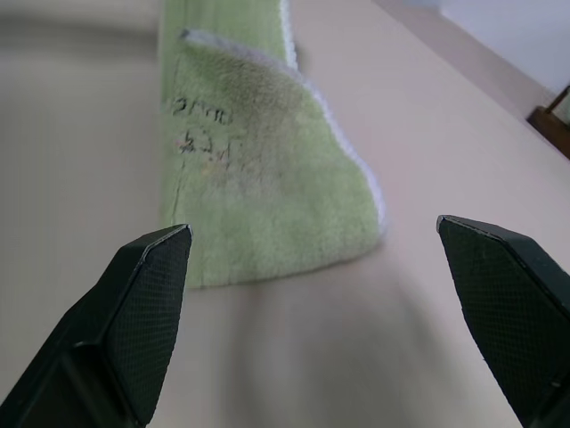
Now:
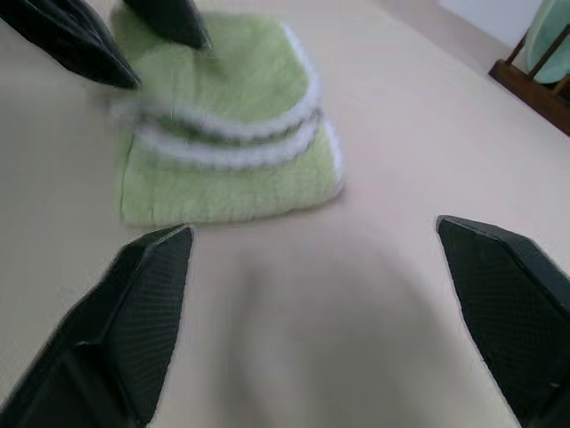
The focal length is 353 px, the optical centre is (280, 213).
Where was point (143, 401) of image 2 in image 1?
on the gripper
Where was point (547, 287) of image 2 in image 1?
on the gripper
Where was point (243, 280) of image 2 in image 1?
[280, 325]
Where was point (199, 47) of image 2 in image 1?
moved
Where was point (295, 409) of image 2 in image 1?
out of view
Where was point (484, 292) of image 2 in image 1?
on the gripper
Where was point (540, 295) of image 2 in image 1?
on the gripper
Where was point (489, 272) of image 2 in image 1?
on the gripper
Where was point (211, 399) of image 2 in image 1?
out of view
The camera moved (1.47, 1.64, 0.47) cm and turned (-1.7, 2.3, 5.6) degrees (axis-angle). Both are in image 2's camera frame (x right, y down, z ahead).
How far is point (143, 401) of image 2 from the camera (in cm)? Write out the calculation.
In image 1: it moves with the camera, so can't triangulate
Depth by eye ≈ 6.7 cm
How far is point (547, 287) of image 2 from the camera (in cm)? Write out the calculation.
In image 1: it moves with the camera, so can't triangulate
Depth by eye ≈ 6.2 cm
